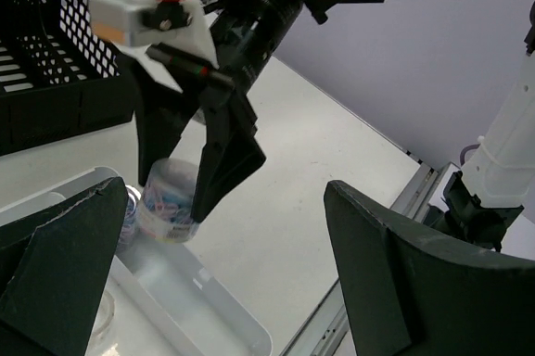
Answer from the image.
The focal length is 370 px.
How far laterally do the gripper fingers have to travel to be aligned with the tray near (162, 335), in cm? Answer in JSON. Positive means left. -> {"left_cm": 6.6}
